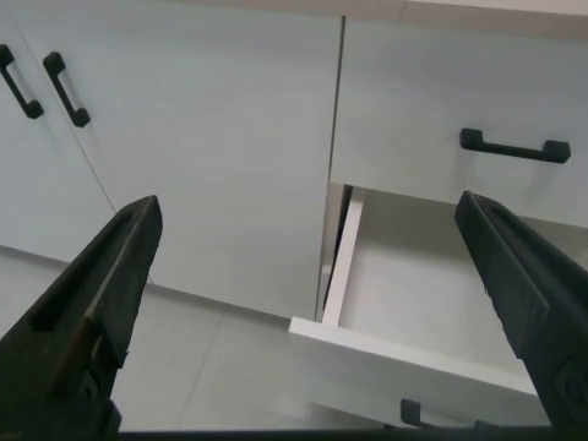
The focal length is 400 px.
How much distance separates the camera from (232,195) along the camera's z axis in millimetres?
538

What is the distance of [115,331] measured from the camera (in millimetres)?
87

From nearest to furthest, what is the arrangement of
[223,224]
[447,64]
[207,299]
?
[447,64] < [223,224] < [207,299]

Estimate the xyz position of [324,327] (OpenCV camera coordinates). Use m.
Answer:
(0.027, 0.101, 0.376)

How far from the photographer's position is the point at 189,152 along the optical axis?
495mm

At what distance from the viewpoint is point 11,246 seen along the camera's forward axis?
33.56 inches

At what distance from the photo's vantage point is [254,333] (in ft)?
2.682

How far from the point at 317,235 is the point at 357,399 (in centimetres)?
21.6

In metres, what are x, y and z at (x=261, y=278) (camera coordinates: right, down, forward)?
(-0.059, 0.101, 0.686)

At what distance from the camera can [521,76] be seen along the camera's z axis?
334mm

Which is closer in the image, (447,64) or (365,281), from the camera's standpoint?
(447,64)

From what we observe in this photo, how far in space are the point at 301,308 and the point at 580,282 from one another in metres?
0.664

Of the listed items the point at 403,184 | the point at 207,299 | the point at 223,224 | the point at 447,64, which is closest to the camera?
the point at 447,64

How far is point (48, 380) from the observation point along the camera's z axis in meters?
0.064

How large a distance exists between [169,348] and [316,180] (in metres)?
0.523

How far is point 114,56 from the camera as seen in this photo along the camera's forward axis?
0.414 metres

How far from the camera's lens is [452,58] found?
0.335 meters

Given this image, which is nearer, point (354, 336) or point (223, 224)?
point (354, 336)

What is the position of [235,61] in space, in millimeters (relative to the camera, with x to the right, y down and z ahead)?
(-58, -154, 384)

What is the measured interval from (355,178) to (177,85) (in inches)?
8.76

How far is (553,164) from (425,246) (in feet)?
0.855

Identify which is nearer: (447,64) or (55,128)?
(447,64)

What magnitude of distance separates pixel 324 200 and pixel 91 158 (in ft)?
1.101
